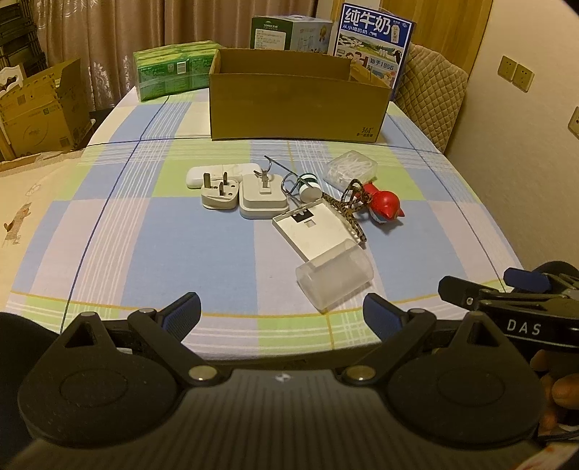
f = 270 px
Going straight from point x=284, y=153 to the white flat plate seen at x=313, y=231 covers 0.184 metres.
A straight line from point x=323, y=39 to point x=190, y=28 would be 1.010 metres long.
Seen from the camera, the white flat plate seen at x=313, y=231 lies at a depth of 0.345 metres.
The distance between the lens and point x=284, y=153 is 0.463 metres.
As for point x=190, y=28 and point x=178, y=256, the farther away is point x=190, y=28.
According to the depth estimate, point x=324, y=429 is 0.042 metres from the camera.
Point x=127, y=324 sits 0.082 metres from the camera.
